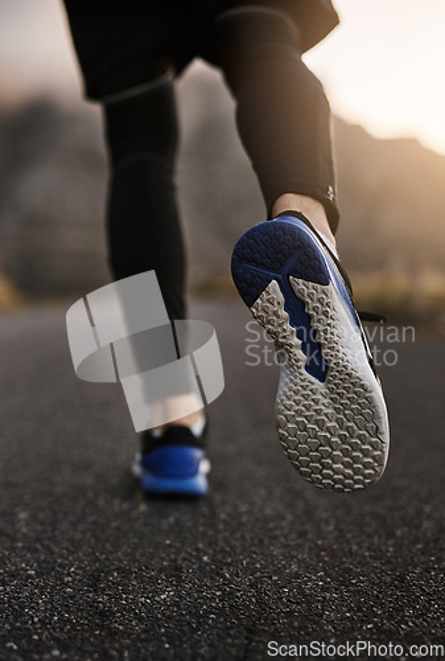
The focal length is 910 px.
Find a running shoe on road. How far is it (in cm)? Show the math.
Pixel: (173, 463)
Edges: (135, 459), (209, 467)
Size in the image = √((209 - 135)² + (467 - 459)²) = 74 px
True size ≈ 9.7 cm
Distance = focal length × true size / size in the image = 910 × 9.7 / 74 = 119.3 cm
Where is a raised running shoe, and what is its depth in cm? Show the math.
Pixel: (316, 354)
Edges: (273, 220), (355, 489)
Size in the image = √((355 - 273)² + (489 - 220)²) = 281 px
True size ≈ 28.8 cm
Distance = focal length × true size / size in the image = 910 × 28.8 / 281 = 93.3 cm
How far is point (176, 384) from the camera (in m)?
1.168
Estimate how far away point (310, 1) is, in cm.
105.8
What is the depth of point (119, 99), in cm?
115.9
